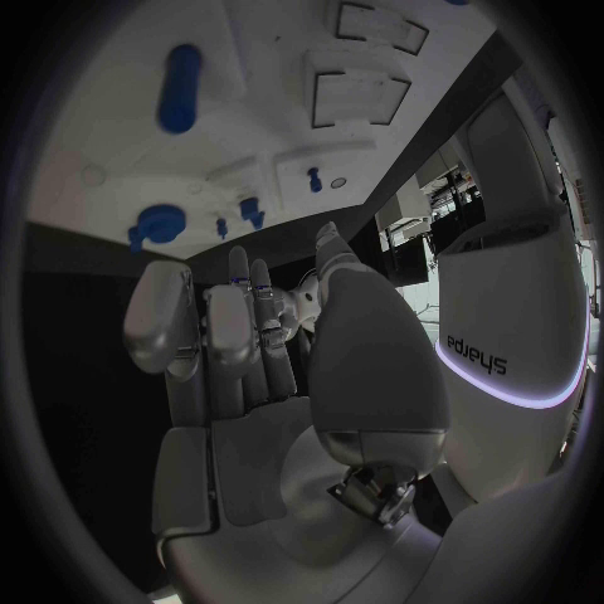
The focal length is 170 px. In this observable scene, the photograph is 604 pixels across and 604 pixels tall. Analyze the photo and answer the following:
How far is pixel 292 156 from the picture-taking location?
0.144 m

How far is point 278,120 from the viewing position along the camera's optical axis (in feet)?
0.334

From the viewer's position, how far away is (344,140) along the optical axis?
134 millimetres

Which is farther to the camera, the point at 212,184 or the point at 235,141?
the point at 212,184

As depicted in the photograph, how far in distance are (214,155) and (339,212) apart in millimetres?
266

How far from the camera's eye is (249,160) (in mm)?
134

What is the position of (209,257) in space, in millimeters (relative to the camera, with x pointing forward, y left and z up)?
(352, 202, 81)

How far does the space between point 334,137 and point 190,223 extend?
0.643ft

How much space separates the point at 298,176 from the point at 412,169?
0.191m

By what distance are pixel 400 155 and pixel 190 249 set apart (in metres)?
0.360

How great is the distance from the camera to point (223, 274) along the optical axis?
1.807 ft

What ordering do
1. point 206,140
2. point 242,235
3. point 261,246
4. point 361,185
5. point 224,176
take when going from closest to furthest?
point 206,140 < point 224,176 < point 361,185 < point 242,235 < point 261,246

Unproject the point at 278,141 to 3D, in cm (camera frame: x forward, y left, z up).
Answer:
(12.3, 1.7, 11.3)

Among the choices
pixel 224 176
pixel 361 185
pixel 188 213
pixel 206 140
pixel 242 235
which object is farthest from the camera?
pixel 242 235

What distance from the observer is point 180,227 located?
0.171 meters

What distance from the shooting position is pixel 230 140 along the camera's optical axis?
10.6 cm

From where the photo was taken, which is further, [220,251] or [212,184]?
[220,251]

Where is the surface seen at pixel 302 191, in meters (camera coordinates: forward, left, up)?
(0.208, -0.007, 0.117)

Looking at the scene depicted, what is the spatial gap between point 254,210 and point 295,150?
0.077 m

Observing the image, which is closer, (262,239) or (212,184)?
(212,184)

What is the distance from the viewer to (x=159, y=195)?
12.3 cm

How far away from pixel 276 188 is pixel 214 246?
0.591ft

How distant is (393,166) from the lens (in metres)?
0.192
